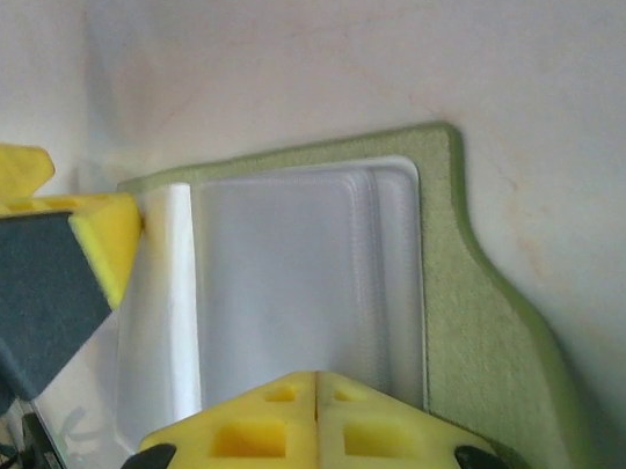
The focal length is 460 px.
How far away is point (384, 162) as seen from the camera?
0.288 ft

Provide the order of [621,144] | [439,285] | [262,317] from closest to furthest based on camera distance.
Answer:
[621,144], [439,285], [262,317]

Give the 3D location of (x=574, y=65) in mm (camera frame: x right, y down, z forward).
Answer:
(36, -23, 63)

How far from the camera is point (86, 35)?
0.21 metres

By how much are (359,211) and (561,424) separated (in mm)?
49

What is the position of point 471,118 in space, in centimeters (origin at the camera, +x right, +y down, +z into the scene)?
(2.6, -1.9, 7.5)

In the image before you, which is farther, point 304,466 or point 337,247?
point 337,247

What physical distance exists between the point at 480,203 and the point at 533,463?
4.2 cm

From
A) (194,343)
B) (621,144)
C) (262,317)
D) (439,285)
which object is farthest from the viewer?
(194,343)

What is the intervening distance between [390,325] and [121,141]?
0.492 ft

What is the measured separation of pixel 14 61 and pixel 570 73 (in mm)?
394

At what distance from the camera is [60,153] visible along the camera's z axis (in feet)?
0.87

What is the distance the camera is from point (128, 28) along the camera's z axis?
0.17 m

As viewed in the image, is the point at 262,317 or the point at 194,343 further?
the point at 194,343

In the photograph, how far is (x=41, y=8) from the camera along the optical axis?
10.49 inches

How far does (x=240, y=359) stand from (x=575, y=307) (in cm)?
9.1

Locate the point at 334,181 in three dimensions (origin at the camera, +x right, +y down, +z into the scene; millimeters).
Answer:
(5, -11, 96)

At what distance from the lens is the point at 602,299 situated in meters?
0.06

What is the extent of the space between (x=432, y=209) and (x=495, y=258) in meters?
0.01

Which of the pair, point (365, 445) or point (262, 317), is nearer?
point (365, 445)

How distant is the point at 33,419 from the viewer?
40.1cm

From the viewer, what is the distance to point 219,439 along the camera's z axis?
0.227 feet

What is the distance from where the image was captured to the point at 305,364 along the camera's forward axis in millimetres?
109
